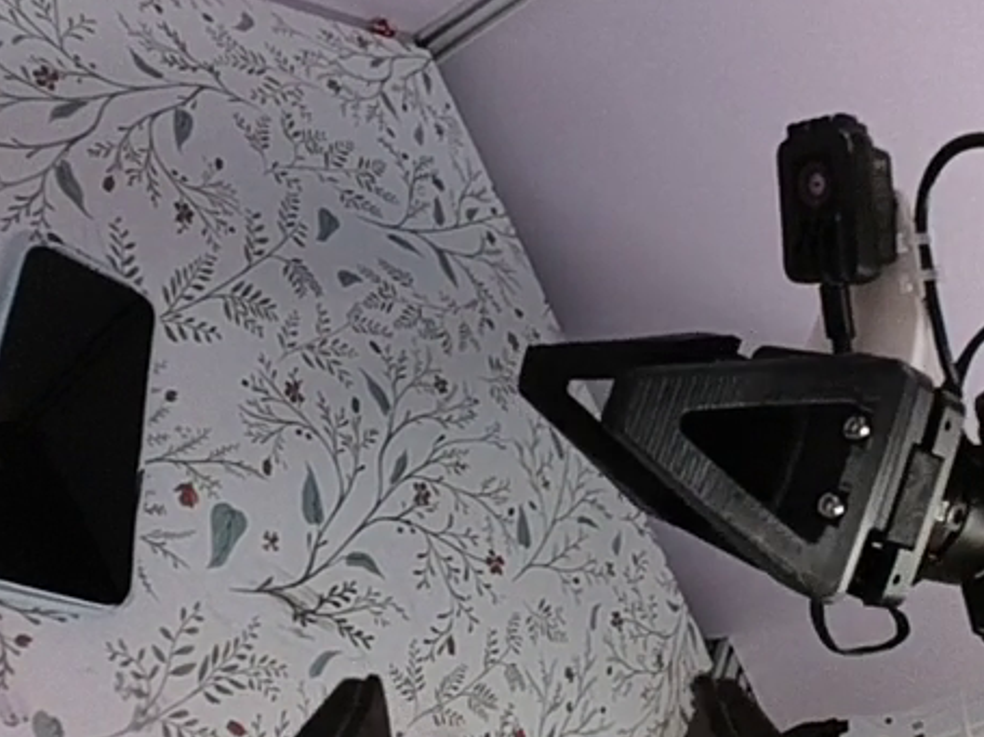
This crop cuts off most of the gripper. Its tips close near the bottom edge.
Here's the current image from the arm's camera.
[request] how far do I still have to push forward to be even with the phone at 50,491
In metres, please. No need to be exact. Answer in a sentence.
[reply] Along where the gripper points, the separation between its tips and the phone at 50,491 is 0.12 meters.
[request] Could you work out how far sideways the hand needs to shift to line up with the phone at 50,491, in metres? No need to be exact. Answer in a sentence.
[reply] Lining my fingers up with the phone at 50,491 takes a sideways move of 0.18 meters left.
